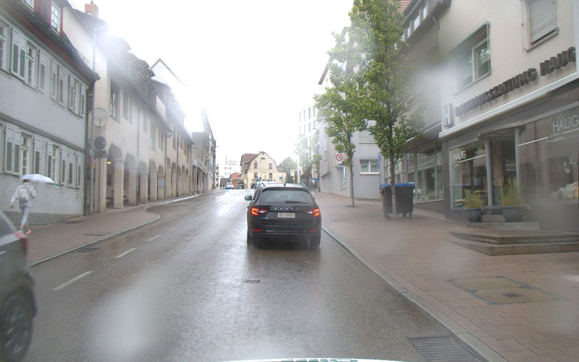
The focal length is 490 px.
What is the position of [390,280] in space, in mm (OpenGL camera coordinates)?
(1523, -1540, -7717)

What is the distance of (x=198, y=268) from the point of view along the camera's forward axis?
337 inches

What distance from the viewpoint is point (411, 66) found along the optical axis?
18048 millimetres

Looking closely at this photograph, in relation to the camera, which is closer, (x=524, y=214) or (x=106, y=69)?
(x=524, y=214)

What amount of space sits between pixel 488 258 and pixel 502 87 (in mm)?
6319

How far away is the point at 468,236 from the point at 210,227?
8.41 metres

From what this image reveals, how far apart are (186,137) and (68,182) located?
37.7 metres

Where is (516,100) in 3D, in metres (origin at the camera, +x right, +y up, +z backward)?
(6.02, 2.00, -13.20)

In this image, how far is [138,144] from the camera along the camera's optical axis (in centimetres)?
3178

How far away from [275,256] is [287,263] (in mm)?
620

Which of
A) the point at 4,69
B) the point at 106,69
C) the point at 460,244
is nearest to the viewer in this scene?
the point at 460,244

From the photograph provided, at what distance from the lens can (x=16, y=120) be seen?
15163mm

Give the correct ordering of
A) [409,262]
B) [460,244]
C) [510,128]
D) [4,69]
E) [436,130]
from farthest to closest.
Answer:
[436,130] > [4,69] > [510,128] > [460,244] > [409,262]

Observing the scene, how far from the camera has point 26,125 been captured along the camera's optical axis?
51.9 ft

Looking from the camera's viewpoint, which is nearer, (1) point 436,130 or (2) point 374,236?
(2) point 374,236

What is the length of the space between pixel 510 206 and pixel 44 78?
15.6m

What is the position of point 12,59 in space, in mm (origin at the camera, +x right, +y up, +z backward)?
(-8605, 3454, -14873)

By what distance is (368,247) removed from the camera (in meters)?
11.2

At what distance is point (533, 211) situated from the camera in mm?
12687

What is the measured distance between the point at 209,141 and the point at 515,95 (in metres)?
56.3

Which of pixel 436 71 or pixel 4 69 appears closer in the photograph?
pixel 4 69

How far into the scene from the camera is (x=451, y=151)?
687 inches

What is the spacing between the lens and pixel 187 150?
5739cm
